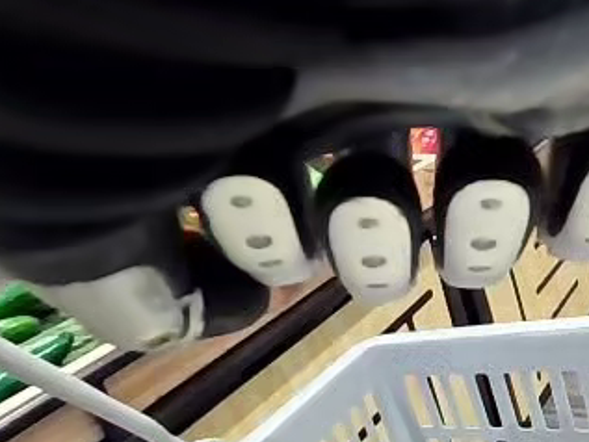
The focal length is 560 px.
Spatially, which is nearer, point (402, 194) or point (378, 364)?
point (402, 194)

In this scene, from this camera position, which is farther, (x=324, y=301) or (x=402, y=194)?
(x=324, y=301)

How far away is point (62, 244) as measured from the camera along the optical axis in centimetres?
7.6

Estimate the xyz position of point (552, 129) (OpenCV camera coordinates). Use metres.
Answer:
(0.034, -0.012, 0.072)

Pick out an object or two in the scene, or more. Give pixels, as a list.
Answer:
- handle (39, 381)

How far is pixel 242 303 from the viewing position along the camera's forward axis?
0.10 metres

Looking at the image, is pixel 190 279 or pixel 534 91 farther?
pixel 190 279

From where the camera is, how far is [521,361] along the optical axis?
0.28 meters

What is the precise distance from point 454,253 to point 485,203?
0.044 ft

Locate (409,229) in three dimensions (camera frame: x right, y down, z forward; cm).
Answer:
(1.8, 0.1, 8.5)

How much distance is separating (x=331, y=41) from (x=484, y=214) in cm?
3.5

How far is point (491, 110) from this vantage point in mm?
70

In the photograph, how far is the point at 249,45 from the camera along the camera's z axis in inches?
2.47

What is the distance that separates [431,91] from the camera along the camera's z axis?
0.228 feet

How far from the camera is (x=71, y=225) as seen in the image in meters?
0.07

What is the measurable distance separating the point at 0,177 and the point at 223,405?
1.783 ft

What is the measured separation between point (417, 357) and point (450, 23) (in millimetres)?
273

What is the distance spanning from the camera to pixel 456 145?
3.11 inches
